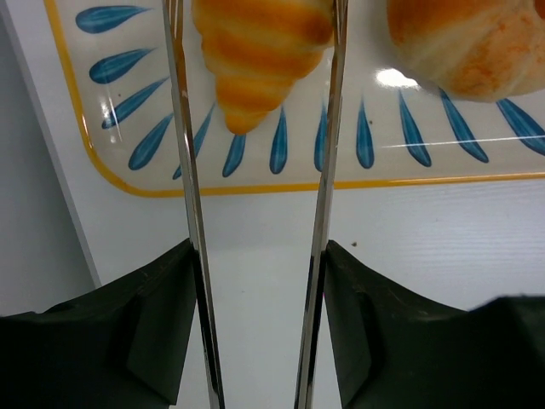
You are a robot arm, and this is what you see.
Is it untrue that the ridged croissant at (x=255, y=69) is not left of the round bun at (x=477, y=46)? -> yes
After a horizontal mirror of the image, is the round bun at (x=477, y=46) found to the right or left of the ridged croissant at (x=255, y=69)? -> left
